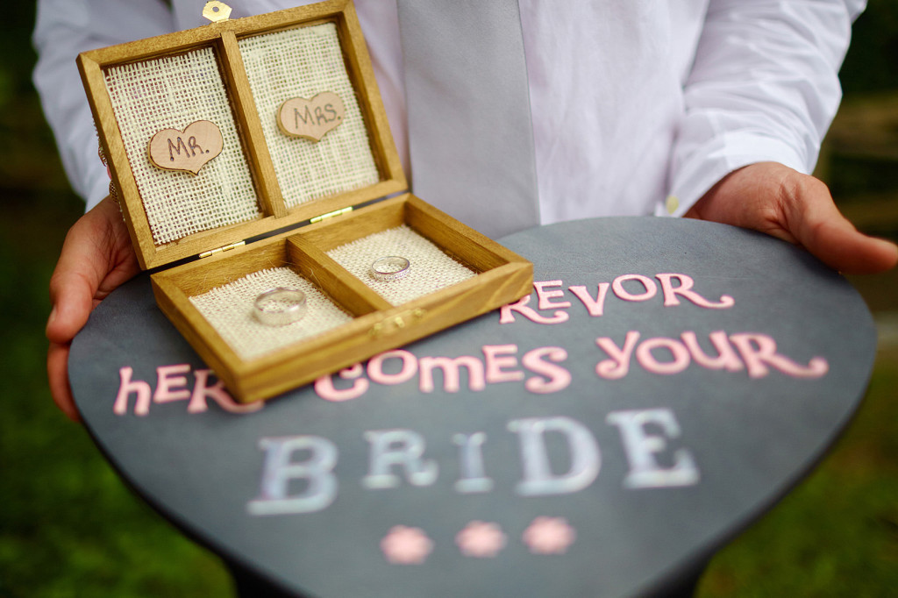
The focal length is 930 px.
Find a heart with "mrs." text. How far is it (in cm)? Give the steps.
Pixel: (310, 116)
Edges: (277, 123), (345, 108)
Span in pixels = sqrt((345 - 277)^2 + (123 - 108)^2) = 70 px
Physical span: about 3.2 cm
Depth = focal length * physical span / span in pixels = 930 * 3.2 / 70 = 42.5 cm
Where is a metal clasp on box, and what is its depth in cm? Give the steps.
Pixel: (397, 323)
Edges: (368, 334), (426, 310)
Span in pixels = sqrt((426 - 368)^2 + (334 - 310)^2) = 63 px
Physical span: about 2.4 cm
Depth = focal length * physical span / span in pixels = 930 * 2.4 / 63 = 35.4 cm
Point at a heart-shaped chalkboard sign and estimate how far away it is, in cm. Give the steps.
Pixel: (506, 423)
Edges: (128, 477), (866, 369)
Span in pixels = sqrt((866 - 128)^2 + (477 - 369)^2) = 746 px
Physical span: about 26.8 cm
Depth = focal length * physical span / span in pixels = 930 * 26.8 / 746 = 33.4 cm
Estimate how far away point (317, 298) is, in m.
0.40
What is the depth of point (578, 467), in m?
0.32
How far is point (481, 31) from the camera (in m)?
0.43
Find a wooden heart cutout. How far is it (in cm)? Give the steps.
Pixel: (186, 146)
Edges: (150, 156), (223, 138)
Span in pixels = sqrt((223 - 150)^2 + (156 - 138)^2) = 75 px
Physical span: about 3.2 cm
Depth = focal length * physical span / span in pixels = 930 * 3.2 / 75 = 39.7 cm
